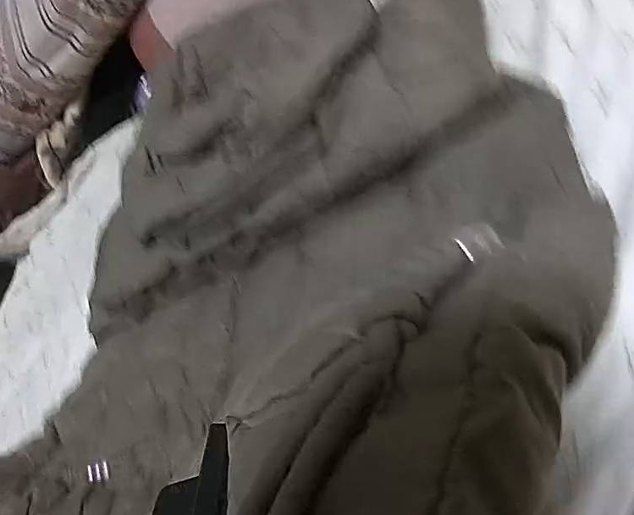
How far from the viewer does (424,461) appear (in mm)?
81

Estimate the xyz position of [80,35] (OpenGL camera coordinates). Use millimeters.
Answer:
(-376, 376, -740)

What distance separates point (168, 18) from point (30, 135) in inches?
16.03

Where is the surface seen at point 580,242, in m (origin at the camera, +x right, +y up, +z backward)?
(0.124, 0.009, -0.223)

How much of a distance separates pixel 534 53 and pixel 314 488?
0.370m

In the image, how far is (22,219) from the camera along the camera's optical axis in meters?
0.924

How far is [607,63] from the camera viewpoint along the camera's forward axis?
297 millimetres

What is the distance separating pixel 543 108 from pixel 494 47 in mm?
139

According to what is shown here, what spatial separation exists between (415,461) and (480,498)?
0.043 ft

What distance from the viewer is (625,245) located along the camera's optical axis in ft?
0.762

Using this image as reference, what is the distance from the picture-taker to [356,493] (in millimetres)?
79

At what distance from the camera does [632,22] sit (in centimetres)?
29.4

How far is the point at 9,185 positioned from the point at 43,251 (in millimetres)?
158

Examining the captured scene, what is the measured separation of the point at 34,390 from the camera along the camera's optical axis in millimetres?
660

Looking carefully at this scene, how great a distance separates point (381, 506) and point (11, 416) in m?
0.794

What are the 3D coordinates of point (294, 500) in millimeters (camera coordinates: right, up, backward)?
(-3, -39, -77)

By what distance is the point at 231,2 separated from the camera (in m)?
0.681

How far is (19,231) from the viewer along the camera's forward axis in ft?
3.033
